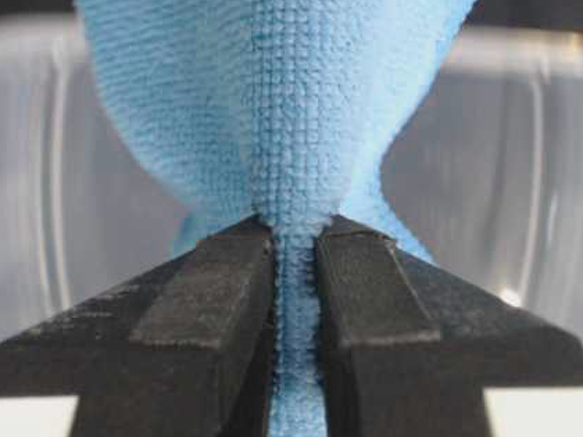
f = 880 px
[request] Point (54, 269) is how far from the camera (centimeters)? Tell me briefly.
[reply] I'd estimate 33.8 cm.
[request] Camera-to-point (503, 163) range (centimeters)? Tell me briefly.
[reply] I'd say 33.4 cm.
[request] distance camera point (68, 133)
Use centimeters. Tell me briefly.
[reply] The camera is 32.6 cm from point (68, 133).
[request] How much distance separates the camera from point (143, 218) (centimeters)? Tell me briefly.
[reply] 33.4 cm.
[request] camera to point (426, 228) distance pls
Use centimeters. Tell me briefly.
[reply] That's 34.4 cm.
